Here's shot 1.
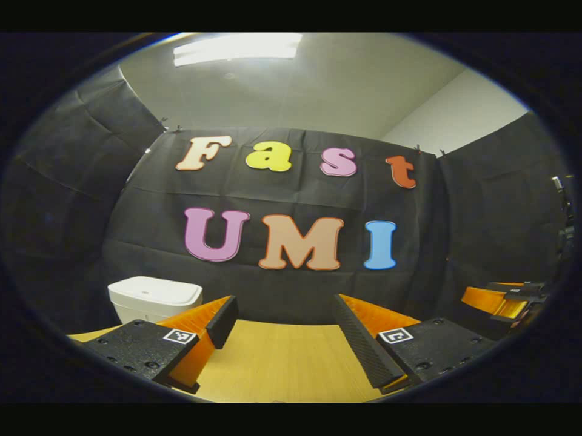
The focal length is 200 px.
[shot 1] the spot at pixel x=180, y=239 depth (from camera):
78 centimeters
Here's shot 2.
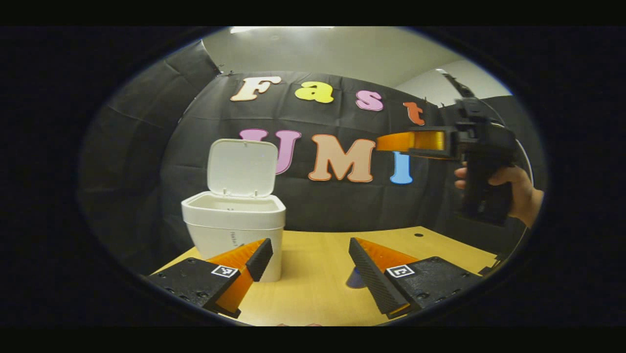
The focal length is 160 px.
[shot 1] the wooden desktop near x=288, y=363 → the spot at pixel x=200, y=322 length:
54 centimeters
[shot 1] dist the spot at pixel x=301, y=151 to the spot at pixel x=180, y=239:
77 centimeters
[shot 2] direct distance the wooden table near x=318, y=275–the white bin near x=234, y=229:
30 centimeters
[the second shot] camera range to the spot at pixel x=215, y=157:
36 centimeters
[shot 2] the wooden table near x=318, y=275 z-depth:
37 centimeters
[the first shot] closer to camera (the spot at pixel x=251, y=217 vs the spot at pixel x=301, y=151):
the spot at pixel x=251, y=217
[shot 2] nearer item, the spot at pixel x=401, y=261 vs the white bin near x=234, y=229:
the spot at pixel x=401, y=261
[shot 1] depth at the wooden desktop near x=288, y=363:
42 centimeters
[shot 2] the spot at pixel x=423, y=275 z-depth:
5 centimeters
